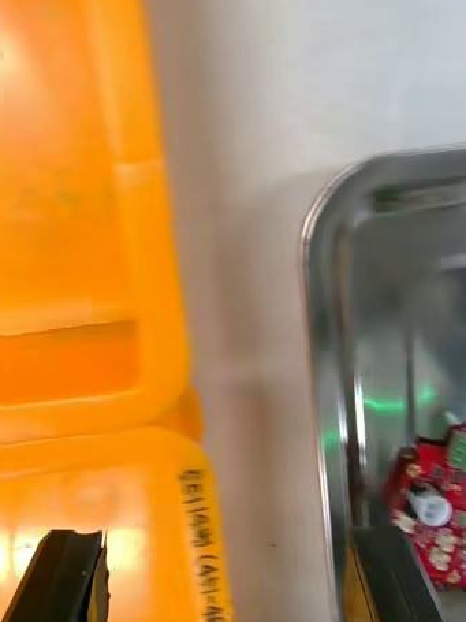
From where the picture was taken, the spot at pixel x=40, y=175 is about 9 inches away.
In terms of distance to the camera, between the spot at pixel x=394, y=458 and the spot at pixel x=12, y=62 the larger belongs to the spot at pixel x=394, y=458.
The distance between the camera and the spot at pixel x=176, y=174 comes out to 9 inches.
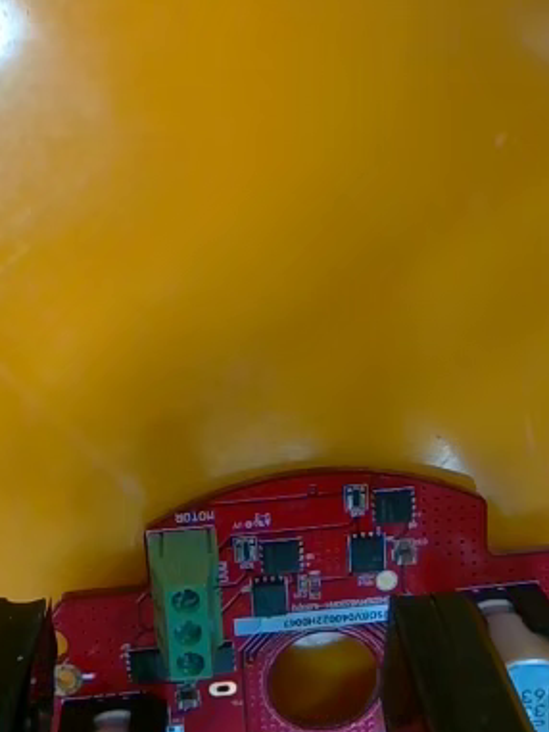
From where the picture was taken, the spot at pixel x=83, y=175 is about 4 inches away.
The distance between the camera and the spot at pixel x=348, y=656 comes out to 5 inches.
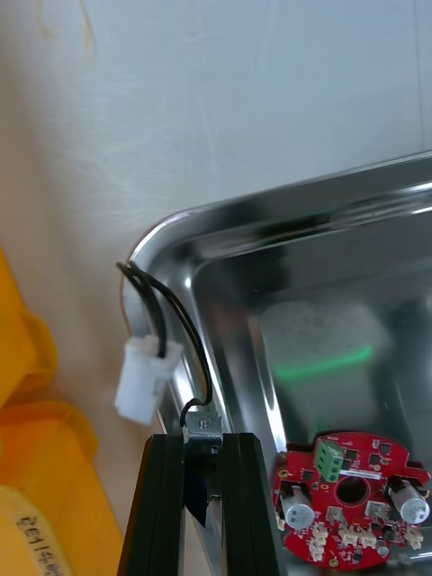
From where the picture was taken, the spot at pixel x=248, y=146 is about 6 inches away.
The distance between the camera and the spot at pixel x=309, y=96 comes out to 6 inches.
